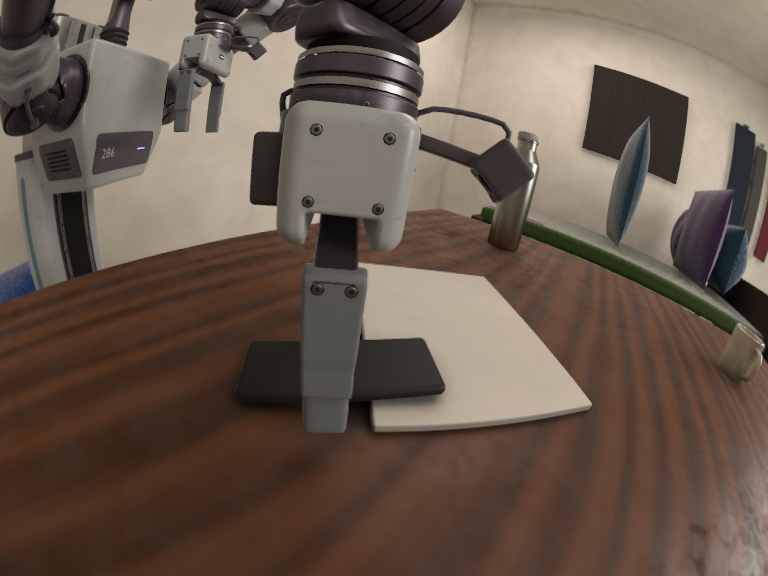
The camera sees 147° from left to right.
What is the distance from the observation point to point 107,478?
88mm

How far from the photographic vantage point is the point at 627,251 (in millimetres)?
2317

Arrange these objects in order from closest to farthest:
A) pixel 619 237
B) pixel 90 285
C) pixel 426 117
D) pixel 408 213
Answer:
pixel 90 285
pixel 408 213
pixel 619 237
pixel 426 117

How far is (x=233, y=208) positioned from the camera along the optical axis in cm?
214.6

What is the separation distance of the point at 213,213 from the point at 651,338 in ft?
8.247

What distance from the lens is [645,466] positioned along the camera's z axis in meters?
0.142

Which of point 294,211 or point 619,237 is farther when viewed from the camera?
point 619,237

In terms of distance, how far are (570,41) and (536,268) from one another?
487.1cm

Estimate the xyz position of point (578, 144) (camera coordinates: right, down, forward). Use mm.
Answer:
(2758, -2035, 3286)

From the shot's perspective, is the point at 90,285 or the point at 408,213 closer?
the point at 90,285

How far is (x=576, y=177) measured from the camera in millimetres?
3458

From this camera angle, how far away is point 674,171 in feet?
8.053

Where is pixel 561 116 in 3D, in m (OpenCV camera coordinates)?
(2.557, -2.471, 3.294)

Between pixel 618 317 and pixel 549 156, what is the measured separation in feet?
13.963

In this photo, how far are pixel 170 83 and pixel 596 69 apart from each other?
16.034 ft

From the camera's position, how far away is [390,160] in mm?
93

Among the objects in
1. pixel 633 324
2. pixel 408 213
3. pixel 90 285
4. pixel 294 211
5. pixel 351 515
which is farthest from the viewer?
pixel 408 213

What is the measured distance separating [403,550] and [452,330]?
203mm

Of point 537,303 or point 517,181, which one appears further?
point 537,303

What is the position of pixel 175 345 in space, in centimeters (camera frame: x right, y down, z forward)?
(-16.9, 4.6, 19.9)

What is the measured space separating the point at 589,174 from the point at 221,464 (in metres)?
4.693

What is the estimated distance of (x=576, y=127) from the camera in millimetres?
3218

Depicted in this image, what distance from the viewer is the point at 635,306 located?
18.68 inches
